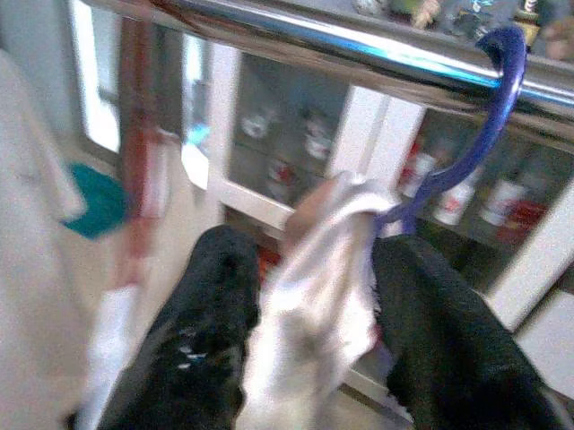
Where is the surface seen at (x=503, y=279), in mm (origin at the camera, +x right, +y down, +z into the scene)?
(372, 120, 617)

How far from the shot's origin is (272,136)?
2.620ft

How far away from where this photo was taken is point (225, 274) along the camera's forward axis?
7.3 centimetres

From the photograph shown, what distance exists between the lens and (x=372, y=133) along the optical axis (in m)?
0.614

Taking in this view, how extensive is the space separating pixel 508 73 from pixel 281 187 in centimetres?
73.2

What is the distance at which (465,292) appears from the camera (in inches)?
2.72

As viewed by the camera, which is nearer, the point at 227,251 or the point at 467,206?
the point at 227,251

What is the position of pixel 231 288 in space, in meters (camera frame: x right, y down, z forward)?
(-0.011, 0.015, 0.072)

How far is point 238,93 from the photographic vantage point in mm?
769

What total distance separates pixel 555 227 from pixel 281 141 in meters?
0.520

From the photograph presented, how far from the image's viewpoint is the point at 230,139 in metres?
0.809

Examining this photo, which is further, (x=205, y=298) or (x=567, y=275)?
(x=567, y=275)

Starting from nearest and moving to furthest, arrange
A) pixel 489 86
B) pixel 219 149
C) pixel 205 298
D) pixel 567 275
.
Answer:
pixel 205 298, pixel 489 86, pixel 567 275, pixel 219 149

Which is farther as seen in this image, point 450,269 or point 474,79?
point 474,79

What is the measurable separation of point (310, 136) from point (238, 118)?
0.568 ft

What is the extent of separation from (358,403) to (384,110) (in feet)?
2.473

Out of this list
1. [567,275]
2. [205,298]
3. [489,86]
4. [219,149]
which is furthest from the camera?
[219,149]

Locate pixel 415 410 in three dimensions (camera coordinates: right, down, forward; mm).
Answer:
(26, 40, 72)

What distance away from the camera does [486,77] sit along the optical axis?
0.344ft

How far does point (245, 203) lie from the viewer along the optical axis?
848mm

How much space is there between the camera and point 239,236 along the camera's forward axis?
0.289 ft

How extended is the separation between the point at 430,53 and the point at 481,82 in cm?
1.7

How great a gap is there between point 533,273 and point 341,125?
401 mm
